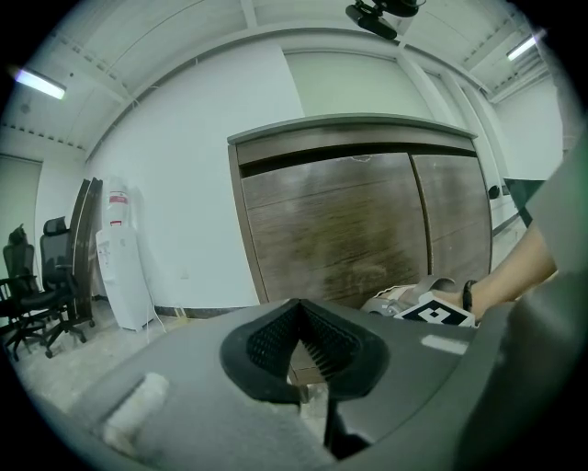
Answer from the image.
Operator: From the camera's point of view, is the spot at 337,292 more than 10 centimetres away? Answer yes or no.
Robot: yes
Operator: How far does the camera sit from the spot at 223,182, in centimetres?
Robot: 79.9 centimetres
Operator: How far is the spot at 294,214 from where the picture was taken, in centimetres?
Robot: 24.7 centimetres
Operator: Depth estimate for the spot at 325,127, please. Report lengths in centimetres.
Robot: 23.8 centimetres
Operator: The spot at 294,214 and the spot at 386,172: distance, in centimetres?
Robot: 20.8 centimetres
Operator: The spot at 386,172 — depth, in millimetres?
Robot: 239 millimetres
